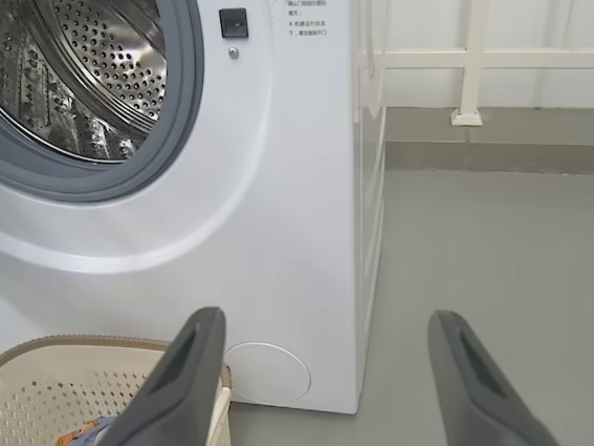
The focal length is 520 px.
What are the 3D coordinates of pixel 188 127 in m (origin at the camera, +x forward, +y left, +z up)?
(0.457, 0.095, 0.083)

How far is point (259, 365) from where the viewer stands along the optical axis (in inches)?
22.43

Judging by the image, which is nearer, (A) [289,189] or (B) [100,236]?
(A) [289,189]

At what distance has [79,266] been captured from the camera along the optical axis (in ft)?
1.819

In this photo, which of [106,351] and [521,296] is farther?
[521,296]

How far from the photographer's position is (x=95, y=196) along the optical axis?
1.689ft

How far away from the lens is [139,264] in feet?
1.748

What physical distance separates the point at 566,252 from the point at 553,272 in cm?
6.8

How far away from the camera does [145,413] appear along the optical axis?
0.073 metres

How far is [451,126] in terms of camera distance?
1141 mm

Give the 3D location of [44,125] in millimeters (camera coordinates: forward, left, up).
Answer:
(592, 287, 111)

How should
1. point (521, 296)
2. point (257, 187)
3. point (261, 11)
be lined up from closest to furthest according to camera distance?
1. point (261, 11)
2. point (257, 187)
3. point (521, 296)

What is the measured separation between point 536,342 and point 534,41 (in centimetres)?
72.1

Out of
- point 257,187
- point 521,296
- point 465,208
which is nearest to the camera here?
point 257,187

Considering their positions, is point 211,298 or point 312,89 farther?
point 211,298

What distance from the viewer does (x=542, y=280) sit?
2.604 ft

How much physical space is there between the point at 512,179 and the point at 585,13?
37.4 centimetres

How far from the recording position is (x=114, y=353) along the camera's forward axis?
57.8 centimetres

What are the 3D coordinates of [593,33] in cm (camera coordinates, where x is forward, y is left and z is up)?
(107.0, -62.8, 40.1)

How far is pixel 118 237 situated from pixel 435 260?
20.68 inches

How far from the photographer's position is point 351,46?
37.7cm

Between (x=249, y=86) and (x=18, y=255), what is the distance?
332mm

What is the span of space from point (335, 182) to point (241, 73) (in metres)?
0.116
